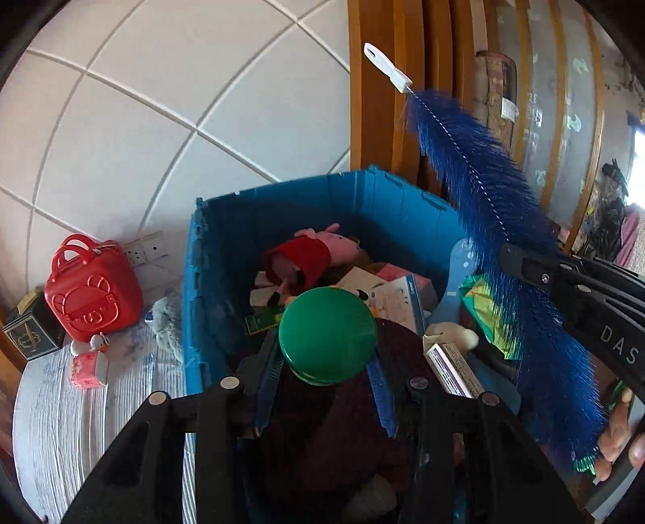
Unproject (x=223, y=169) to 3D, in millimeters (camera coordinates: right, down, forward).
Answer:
(-264, -280, 594)

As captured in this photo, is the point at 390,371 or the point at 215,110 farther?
the point at 215,110

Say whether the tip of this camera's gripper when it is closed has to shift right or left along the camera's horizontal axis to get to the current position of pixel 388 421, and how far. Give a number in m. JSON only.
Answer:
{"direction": "right", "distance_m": 0.022}

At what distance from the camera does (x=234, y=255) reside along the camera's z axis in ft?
1.637

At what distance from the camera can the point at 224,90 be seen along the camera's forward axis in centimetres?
46.6

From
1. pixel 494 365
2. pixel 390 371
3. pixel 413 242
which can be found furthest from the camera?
pixel 413 242

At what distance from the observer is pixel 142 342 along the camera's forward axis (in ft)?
1.680

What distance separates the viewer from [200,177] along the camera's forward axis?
1.891 feet

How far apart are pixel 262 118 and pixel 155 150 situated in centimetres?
29.8

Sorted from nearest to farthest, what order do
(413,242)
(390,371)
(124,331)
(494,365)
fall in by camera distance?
(390,371) < (494,365) < (413,242) < (124,331)

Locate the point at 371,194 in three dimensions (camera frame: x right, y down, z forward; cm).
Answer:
(11.1, -17.6, 52.9)

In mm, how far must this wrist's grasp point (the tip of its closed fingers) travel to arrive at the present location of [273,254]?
344

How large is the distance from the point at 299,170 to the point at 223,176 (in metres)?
0.221

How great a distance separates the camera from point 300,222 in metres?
0.526

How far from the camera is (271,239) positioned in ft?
1.703

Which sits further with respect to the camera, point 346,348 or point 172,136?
point 172,136

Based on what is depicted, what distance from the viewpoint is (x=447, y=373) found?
0.584 feet

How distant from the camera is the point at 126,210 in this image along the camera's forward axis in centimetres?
51.6

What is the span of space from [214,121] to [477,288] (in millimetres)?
662

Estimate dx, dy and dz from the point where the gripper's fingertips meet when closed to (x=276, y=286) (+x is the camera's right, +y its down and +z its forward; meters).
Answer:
(-0.088, -0.007, 0.356)

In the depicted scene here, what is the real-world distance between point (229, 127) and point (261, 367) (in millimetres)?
646

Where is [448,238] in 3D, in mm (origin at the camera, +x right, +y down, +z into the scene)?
(213, -57, 376)

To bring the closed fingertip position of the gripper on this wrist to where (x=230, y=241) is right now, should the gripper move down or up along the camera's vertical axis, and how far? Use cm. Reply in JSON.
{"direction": "up", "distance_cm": 9.8}

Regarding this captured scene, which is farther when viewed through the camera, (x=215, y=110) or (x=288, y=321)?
(x=215, y=110)

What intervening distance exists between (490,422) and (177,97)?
0.735 metres

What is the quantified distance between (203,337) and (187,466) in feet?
1.124

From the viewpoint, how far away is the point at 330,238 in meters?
0.510
